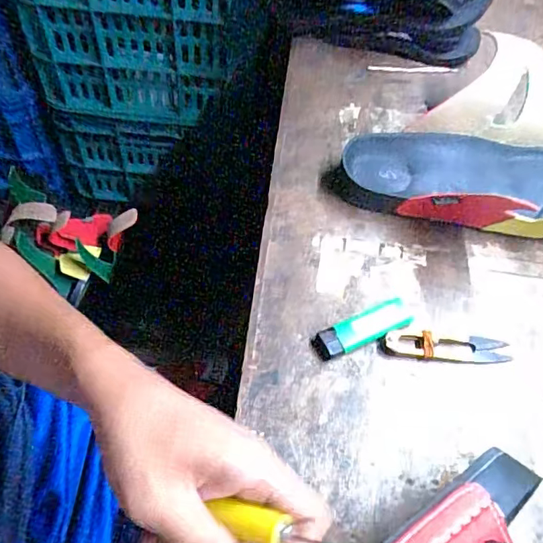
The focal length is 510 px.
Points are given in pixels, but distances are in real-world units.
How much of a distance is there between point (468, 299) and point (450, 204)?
0.267 feet

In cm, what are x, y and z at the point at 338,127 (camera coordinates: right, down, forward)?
(6.9, -15.0, 53.8)

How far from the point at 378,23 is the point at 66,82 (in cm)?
46.3

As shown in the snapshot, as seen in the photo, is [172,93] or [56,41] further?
[172,93]

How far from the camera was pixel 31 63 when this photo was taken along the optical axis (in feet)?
2.373

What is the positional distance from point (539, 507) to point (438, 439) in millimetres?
76

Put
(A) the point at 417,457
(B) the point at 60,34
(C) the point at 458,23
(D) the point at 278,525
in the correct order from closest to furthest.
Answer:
(D) the point at 278,525 < (A) the point at 417,457 < (C) the point at 458,23 < (B) the point at 60,34

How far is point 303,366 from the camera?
384 millimetres

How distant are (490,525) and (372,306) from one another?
0.190m

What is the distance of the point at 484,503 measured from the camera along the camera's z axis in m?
0.270

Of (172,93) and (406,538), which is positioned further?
(172,93)

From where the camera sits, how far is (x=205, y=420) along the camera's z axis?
254mm

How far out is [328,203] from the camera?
1.550 feet

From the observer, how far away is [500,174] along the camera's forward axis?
0.497 m

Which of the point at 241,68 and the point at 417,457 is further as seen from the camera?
the point at 241,68

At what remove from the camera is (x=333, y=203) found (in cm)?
47.3

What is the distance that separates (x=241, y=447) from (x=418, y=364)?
19.8 cm

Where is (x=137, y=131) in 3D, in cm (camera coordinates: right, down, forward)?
(-21.9, -22.7, 82.2)

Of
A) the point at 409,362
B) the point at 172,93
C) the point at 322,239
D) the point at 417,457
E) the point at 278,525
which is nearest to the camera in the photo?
the point at 278,525

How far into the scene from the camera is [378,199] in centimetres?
46.1

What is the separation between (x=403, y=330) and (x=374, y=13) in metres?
0.361

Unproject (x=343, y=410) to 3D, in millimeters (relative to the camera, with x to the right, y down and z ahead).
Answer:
(52, 102, 370)

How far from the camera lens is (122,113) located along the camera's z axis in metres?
0.801
